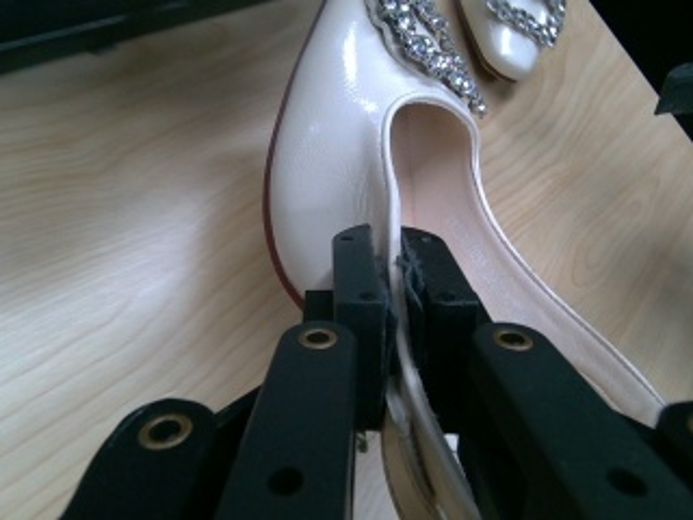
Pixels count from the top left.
How far away does pixel x=98, y=163 sit from the point where this was shot? -> 17.7 centimetres
For pixel x=232, y=148 and pixel x=462, y=222, which is farther from the camera? -> pixel x=232, y=148
Order pixel x=297, y=100 and pixel x=481, y=211 by distance to the camera: which is closest? -> pixel x=297, y=100
Is the gap between the camera and pixel x=308, y=76 smaller than 20 centimetres? -> yep
depth from camera for pixel x=74, y=408 -> 14.8 centimetres
